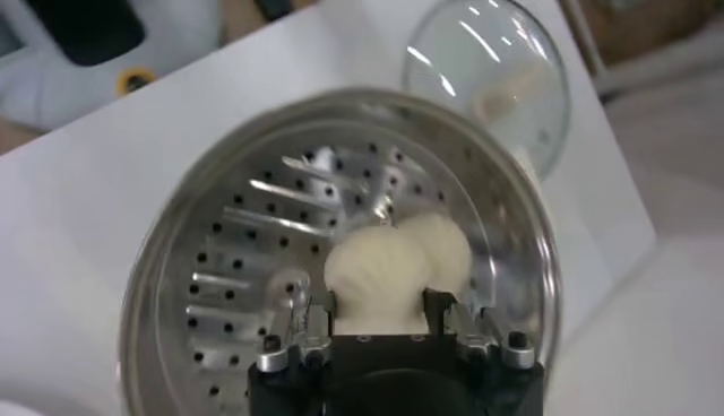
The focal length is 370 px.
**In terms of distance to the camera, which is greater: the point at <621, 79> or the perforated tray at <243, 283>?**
the point at <621, 79>

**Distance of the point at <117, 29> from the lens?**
76.9 cm

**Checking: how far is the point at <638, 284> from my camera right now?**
61.3 cm

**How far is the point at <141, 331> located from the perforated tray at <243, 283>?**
7.5 cm

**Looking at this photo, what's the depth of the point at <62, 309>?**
35.5 cm

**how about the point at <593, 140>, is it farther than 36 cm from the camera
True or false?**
true

